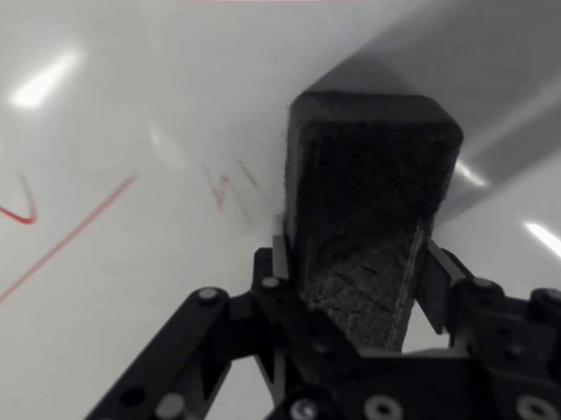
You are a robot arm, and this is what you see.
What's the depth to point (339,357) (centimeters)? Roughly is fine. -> 11 cm
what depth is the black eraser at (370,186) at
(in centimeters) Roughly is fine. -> 16 cm
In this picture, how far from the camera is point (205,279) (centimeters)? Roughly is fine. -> 23 cm
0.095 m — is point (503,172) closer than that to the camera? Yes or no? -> no
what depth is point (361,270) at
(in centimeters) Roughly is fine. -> 18 cm
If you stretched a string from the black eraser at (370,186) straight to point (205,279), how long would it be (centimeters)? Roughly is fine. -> 12 cm
